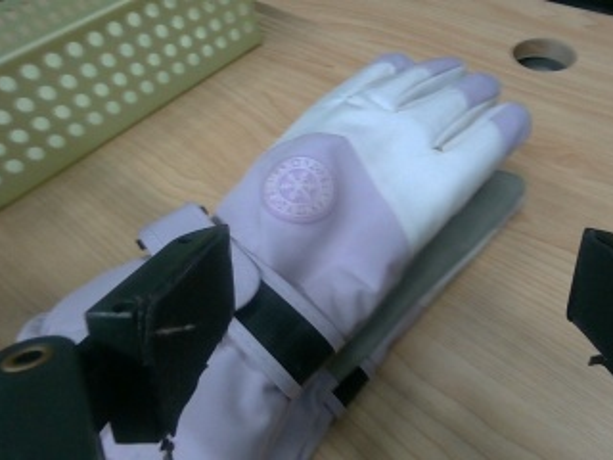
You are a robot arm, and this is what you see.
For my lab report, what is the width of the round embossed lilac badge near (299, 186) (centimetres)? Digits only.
2.7
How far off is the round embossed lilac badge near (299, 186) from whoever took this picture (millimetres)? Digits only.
164
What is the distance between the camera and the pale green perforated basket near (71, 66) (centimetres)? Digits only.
27.1
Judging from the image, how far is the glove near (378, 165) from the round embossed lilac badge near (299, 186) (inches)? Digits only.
1.4
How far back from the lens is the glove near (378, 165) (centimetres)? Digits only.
17.9
